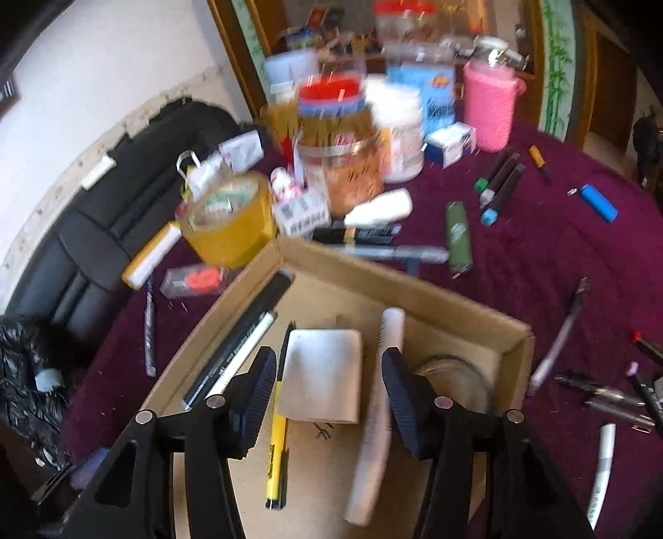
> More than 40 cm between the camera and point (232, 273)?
No
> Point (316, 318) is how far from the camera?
19.6 cm
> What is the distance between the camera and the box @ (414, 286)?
15.3 cm
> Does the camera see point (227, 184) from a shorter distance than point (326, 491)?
No
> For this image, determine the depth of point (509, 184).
23.3 cm
